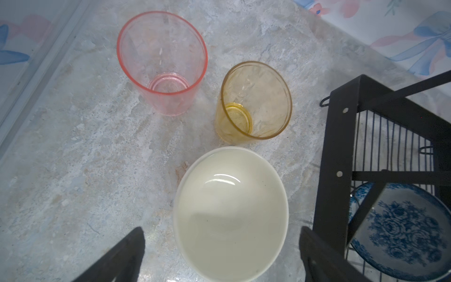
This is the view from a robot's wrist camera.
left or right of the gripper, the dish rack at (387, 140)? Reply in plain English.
From what I can see, right.
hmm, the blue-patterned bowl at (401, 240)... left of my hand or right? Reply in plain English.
That's right.
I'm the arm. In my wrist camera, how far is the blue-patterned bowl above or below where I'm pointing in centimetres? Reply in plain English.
That's 13.3 cm down, gripper frame.
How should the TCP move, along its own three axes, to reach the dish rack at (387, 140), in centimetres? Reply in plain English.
Move 35.3 cm right, 5.3 cm down and 23.5 cm forward.
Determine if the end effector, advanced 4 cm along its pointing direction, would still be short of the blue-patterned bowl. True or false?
true
